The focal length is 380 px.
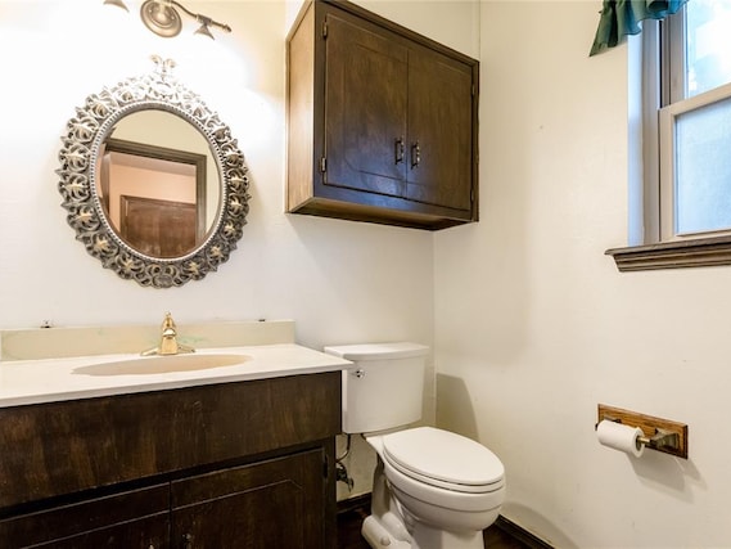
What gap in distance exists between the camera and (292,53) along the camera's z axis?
1.57m

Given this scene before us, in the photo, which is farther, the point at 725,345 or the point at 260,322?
the point at 260,322

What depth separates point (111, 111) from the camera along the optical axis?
1284 mm

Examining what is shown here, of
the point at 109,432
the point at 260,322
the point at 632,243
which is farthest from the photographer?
the point at 260,322

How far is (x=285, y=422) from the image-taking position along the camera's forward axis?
105 centimetres

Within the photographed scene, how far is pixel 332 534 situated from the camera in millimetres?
1123

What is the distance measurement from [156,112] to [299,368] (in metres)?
1.05

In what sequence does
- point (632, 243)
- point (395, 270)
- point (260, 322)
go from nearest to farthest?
point (632, 243)
point (260, 322)
point (395, 270)

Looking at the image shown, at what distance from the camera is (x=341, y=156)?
1415 millimetres

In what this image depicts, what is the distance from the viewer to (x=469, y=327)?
1.83 metres

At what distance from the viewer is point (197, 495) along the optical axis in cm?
94

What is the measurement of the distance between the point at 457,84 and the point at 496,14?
38 cm

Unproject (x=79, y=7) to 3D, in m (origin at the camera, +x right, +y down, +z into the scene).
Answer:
(-0.94, -0.87, 1.26)

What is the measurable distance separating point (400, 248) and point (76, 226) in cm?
130

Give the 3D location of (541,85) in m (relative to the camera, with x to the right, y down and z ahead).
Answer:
(0.71, -0.76, 1.53)

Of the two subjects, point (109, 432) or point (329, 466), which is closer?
point (109, 432)

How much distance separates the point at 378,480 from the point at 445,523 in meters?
0.41

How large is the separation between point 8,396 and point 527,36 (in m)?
2.03

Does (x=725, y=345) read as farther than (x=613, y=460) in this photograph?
No

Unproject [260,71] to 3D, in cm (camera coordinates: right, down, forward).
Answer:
(-43, -83, 156)

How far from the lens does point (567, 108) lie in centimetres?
143

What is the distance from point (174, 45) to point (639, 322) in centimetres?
185

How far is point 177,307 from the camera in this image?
4.55ft
